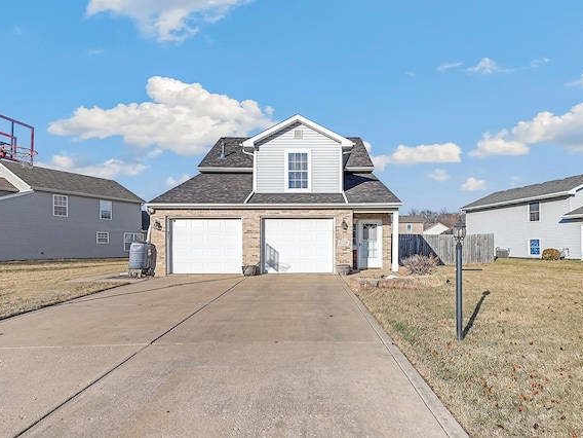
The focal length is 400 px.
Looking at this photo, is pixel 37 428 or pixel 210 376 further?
pixel 210 376

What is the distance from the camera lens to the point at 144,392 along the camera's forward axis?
430 centimetres

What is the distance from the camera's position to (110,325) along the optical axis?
7.49 meters

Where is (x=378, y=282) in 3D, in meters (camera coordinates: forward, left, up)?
(11.32, -2.46, -1.79)

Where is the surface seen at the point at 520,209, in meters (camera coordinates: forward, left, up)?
(28.38, -16.21, 0.69)

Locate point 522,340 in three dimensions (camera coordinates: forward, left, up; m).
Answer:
(6.13, -3.53, -1.86)

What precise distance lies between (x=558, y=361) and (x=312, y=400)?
3424 mm

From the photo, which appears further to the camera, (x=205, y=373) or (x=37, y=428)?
(x=205, y=373)

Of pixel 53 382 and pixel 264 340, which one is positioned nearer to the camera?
pixel 53 382

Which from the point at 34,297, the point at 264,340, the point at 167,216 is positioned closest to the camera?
the point at 264,340

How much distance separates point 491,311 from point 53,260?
2800cm

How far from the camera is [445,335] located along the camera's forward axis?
6398 millimetres

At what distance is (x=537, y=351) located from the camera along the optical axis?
562 cm

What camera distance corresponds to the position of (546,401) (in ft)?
13.2

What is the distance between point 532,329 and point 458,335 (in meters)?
1.64

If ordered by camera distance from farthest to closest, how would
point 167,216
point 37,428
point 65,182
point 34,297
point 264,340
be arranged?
point 65,182
point 167,216
point 34,297
point 264,340
point 37,428

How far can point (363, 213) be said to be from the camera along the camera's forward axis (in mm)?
16574

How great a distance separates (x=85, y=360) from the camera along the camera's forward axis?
542 cm

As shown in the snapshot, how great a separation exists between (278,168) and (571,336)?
482 inches

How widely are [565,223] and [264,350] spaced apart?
84.6ft

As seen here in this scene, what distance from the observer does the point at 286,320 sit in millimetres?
7769

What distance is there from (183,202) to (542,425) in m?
13.8

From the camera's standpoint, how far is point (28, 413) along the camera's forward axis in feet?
12.5
